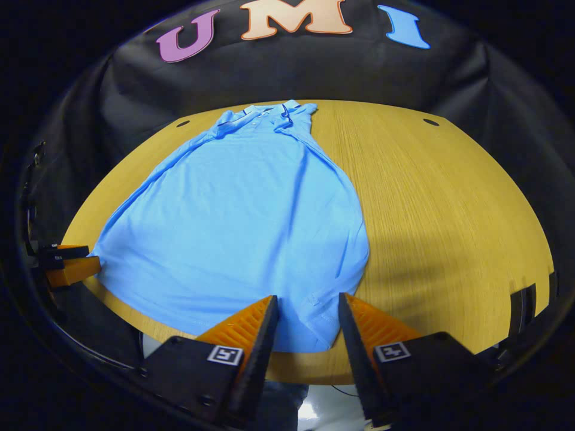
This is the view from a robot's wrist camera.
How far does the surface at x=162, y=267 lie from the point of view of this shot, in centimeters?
17.4
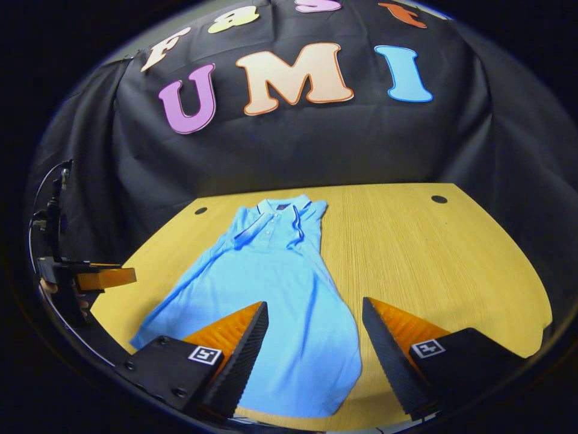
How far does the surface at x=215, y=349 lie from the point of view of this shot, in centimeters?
6.9
